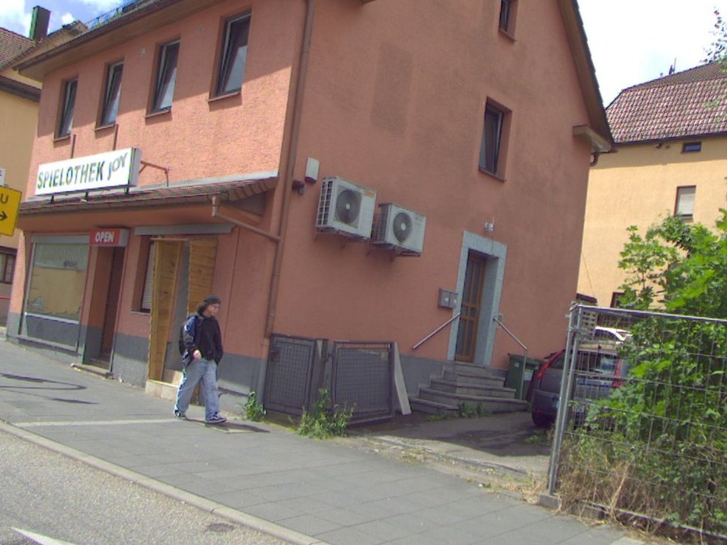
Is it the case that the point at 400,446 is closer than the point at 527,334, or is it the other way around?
the point at 400,446

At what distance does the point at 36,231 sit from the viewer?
17.1 m

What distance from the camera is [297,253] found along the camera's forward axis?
1105cm

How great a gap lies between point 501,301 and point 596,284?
2128 cm

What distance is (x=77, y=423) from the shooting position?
8509 mm

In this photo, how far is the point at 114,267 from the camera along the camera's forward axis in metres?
14.8

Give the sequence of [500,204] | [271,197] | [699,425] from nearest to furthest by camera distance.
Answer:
[699,425]
[271,197]
[500,204]

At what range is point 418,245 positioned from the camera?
475 inches

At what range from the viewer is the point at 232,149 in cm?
1183

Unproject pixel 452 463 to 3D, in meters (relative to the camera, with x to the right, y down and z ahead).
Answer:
(1.08, 2.22, 8.70)

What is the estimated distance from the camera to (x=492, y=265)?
14.7 m

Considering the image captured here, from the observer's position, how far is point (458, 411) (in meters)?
12.3

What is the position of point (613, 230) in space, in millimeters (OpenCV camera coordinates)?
(11704, -1894, 34223)

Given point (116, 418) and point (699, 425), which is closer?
point (699, 425)

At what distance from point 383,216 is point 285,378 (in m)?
2.92

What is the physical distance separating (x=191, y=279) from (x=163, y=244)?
1.28m

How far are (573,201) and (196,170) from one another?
8529 mm

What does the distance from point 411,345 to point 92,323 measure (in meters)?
6.44

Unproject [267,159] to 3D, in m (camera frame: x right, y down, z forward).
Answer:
(-1.42, -1.60, 11.09)

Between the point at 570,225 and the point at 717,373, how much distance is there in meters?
9.81

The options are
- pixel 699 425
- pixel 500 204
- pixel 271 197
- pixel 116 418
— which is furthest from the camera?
pixel 500 204

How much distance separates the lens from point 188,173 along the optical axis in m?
12.7

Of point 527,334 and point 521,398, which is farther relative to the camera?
point 527,334
